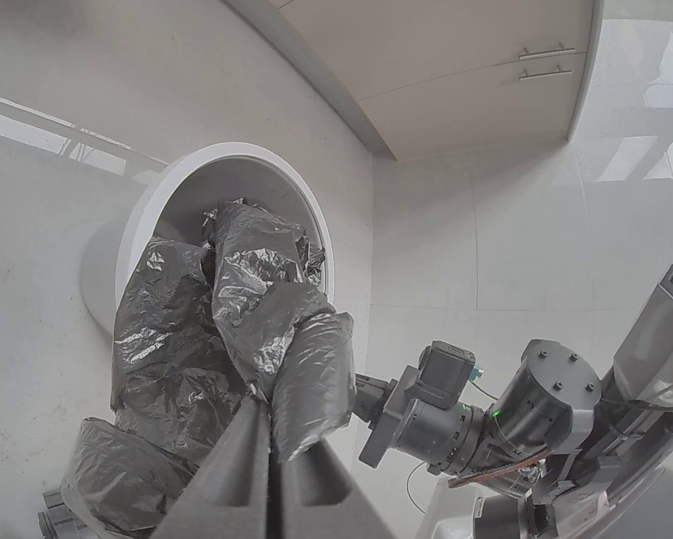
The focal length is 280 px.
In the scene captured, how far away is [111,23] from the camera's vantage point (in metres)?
0.243

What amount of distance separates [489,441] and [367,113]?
0.894 meters

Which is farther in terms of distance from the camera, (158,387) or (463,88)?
(463,88)

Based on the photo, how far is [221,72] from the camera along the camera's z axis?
455mm

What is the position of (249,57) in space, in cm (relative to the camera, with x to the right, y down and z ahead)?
(-17.8, -49.4, 52.5)

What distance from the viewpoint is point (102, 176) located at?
0.901 feet

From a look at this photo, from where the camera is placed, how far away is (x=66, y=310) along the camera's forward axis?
23.9cm

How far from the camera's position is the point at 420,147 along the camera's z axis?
100.8cm

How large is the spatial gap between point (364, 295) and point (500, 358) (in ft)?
1.695

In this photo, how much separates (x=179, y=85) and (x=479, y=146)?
3.295 ft

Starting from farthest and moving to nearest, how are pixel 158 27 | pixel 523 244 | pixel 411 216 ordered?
1. pixel 411 216
2. pixel 523 244
3. pixel 158 27

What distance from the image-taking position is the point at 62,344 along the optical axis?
0.761 ft

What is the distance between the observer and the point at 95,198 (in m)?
0.269

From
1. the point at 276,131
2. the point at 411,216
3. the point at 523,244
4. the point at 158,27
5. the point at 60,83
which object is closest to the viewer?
the point at 60,83

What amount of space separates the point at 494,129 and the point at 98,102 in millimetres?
1074

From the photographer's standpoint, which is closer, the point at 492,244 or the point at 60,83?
the point at 60,83

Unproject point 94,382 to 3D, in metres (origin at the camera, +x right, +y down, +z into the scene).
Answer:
(-0.306, 0.158, 0.266)

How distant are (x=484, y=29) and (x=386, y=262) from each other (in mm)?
805

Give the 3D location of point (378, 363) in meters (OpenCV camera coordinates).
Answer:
(0.167, 0.354, 1.061)

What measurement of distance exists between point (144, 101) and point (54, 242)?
258 millimetres

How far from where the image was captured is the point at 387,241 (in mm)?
1107

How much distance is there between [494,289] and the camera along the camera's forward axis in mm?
917

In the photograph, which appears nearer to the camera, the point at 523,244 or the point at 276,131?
the point at 276,131
